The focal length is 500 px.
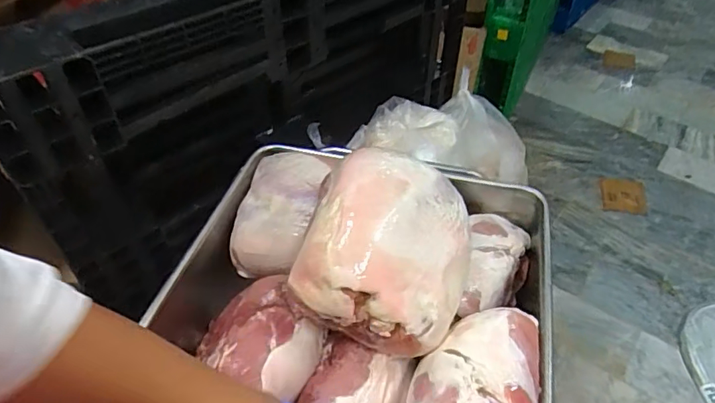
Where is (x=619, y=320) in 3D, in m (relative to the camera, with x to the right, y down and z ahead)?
(0.794, 0.359, 1.511)

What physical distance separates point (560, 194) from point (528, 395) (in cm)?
128.4

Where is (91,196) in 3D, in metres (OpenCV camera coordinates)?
(-0.504, -0.010, 0.958)

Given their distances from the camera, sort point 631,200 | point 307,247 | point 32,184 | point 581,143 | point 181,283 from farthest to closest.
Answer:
point 581,143
point 631,200
point 181,283
point 32,184
point 307,247

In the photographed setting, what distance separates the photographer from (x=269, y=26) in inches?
40.07

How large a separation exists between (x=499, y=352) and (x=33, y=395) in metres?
0.57

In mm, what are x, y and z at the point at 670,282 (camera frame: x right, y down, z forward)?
(986, 255, 1574)

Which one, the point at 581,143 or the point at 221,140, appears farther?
the point at 581,143

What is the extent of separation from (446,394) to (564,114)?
1.68m

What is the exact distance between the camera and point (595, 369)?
1.41m

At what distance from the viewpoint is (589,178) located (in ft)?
6.16

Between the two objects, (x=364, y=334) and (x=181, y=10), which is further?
(x=181, y=10)

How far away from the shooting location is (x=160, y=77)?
0.93 metres

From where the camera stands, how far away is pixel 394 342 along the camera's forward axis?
0.77m

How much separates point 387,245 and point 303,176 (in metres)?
0.33

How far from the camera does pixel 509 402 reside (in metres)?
0.68

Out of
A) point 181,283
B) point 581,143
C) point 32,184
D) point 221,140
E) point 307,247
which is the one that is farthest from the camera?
point 581,143

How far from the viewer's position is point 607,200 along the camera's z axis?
5.933ft

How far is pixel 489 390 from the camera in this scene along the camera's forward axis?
2.273 ft

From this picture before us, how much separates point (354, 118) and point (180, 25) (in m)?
0.63

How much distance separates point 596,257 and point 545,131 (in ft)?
1.97

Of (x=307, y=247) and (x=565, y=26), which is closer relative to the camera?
(x=307, y=247)

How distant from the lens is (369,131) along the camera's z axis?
1.27 meters
